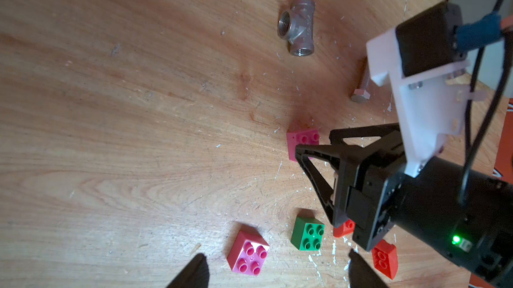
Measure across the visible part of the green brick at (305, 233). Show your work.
True span ≈ 3.6 cm
Edge pixels: (293, 231), (321, 237)
Apparent span = √((321 - 293)² + (237 - 231)²) = 29 px
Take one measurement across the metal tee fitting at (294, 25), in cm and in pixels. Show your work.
True span ≈ 3.6 cm
Edge pixels: (278, 25), (312, 26)
Apparent span = √((312 - 278)² + (26 - 25)²) = 34 px
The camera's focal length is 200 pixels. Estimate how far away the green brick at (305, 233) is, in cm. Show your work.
Depth = focal length × true span / apparent span = 200 × 3.6 / 29 = 24.8 cm
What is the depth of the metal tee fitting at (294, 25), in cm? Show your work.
Depth = focal length × true span / apparent span = 200 × 3.6 / 34 = 21.2 cm
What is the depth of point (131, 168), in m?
0.16
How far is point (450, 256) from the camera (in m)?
0.13
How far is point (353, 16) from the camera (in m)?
0.26
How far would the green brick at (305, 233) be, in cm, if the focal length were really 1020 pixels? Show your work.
Depth = focal length × true span / apparent span = 1020 × 3.6 / 29 = 126.6 cm
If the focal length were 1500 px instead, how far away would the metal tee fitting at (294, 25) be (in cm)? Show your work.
Depth = focal length × true span / apparent span = 1500 × 3.6 / 34 = 158.8 cm
